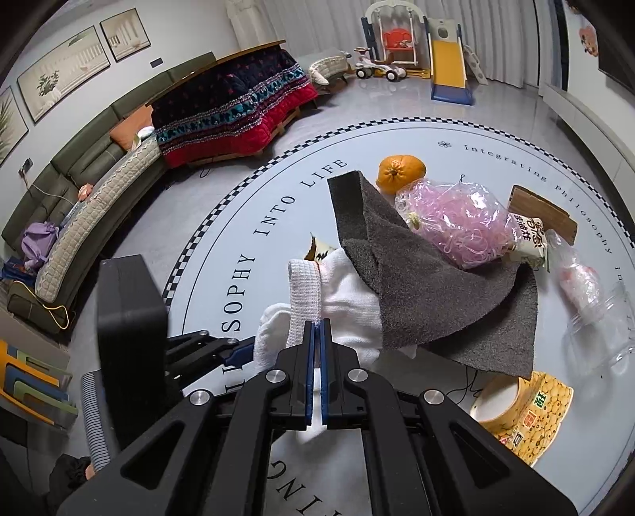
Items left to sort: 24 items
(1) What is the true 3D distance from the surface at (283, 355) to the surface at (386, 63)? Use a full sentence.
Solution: The straight-line distance between the surface at (283, 355) and the surface at (386, 63) is 3035 mm.
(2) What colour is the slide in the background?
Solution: Yellow and blue
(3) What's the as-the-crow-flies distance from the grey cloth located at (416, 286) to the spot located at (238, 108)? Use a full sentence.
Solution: Between the grey cloth located at (416, 286) and the spot located at (238, 108), the distance is 1327 mm.
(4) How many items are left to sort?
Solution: 24 items
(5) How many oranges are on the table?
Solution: One
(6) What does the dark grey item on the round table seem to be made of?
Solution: Fabric
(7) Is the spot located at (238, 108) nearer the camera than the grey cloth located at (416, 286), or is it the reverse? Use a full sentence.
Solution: Of the two, the spot located at (238, 108) and the grey cloth located at (416, 286), the one nearest the camera is the grey cloth.
